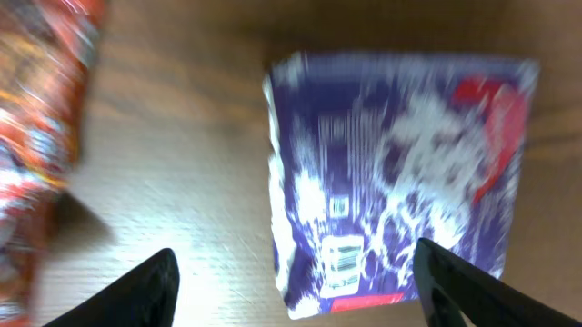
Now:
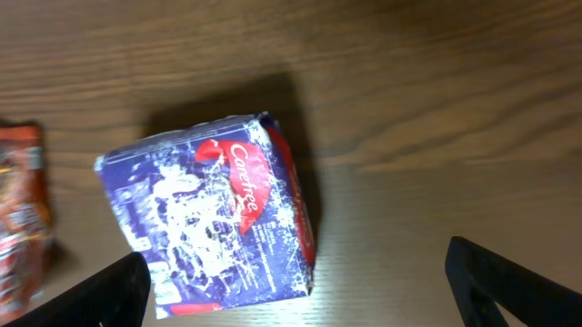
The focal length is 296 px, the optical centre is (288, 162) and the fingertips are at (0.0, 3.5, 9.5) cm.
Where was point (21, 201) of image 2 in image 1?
[50, 112]
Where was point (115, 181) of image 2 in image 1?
[322, 104]
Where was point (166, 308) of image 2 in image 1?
[328, 303]
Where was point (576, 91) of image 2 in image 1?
out of view
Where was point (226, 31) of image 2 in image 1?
out of view
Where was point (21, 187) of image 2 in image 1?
[59, 88]
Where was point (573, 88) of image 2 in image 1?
out of view
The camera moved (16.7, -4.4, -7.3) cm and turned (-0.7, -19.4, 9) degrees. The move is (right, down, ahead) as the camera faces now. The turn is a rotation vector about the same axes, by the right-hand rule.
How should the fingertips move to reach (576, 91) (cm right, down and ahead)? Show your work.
In image 1: out of view, so can't triangulate
Depth ≈ 19.9 cm
Right of the camera ≈ 19.6 cm
Down from the camera ≈ -4.8 cm
Offset = (right, down, depth) - fingertips = (19.6, -4.8, 19.9) - (0.0, 3.5, 9.5) = (19.6, -8.3, 10.4) cm
Between the fingers? no
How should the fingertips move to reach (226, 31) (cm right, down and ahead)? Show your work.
In image 1: out of view, so can't triangulate
Depth ≈ 21.4 cm
Right of the camera = (x - centre x) * depth / focal length = (226 - 288) * 21.4 / 296 = -4.5 cm
Down from the camera = (y - centre y) * depth / focal length = (31 - 162) * 21.4 / 296 = -9.5 cm
Offset = (right, down, depth) - fingertips = (-4.5, -9.5, 21.4) - (0.0, 3.5, 9.5) = (-4.5, -13.0, 11.9) cm
Between the fingers? no
